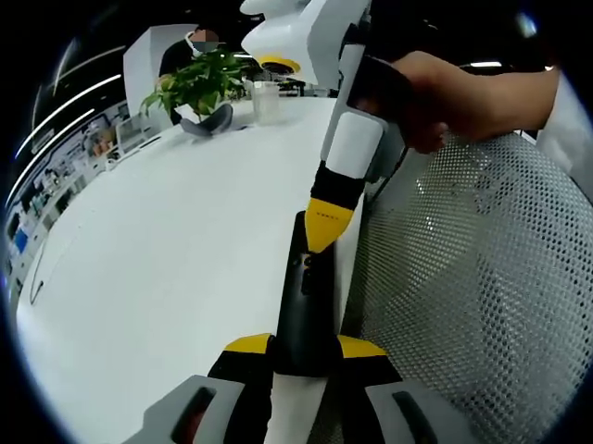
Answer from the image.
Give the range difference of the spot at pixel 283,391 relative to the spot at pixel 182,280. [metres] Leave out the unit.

-0.06

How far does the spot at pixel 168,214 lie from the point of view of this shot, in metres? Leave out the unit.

0.23

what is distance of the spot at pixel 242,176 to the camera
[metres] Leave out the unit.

0.28

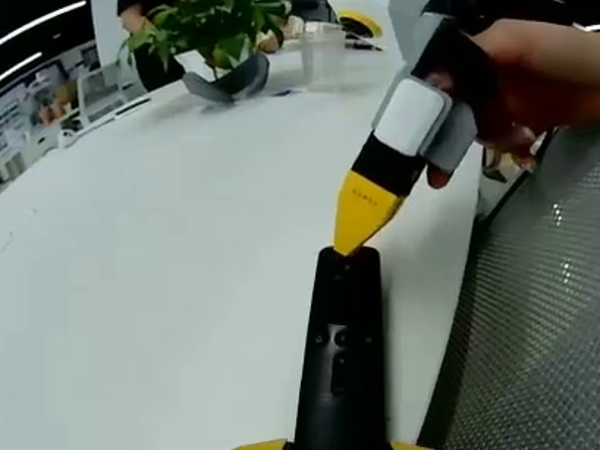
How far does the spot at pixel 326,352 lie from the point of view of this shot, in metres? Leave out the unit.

0.12

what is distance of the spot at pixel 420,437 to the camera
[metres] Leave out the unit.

0.11

